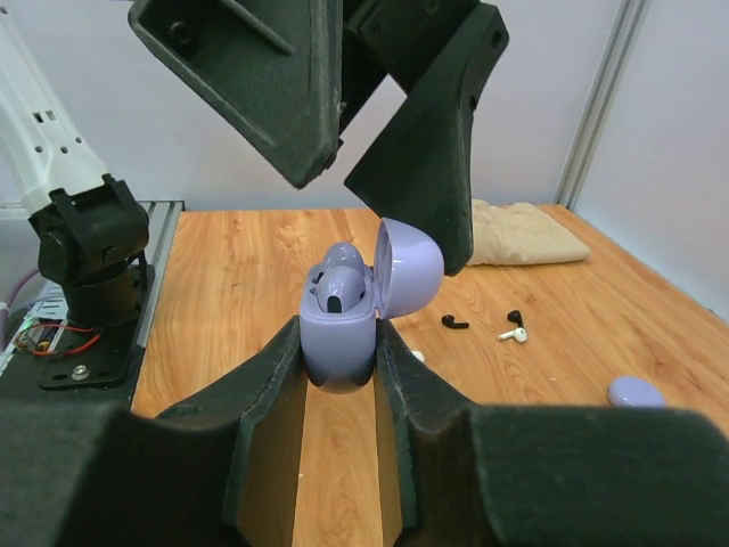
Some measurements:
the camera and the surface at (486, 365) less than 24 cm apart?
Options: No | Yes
No
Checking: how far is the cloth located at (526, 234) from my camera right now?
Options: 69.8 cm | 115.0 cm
69.8 cm
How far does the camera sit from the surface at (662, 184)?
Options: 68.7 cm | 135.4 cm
68.7 cm
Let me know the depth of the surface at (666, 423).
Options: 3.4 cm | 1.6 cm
3.4 cm
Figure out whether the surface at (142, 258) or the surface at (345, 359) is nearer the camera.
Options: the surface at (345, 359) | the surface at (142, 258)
the surface at (345, 359)
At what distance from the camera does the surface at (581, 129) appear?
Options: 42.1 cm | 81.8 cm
81.8 cm
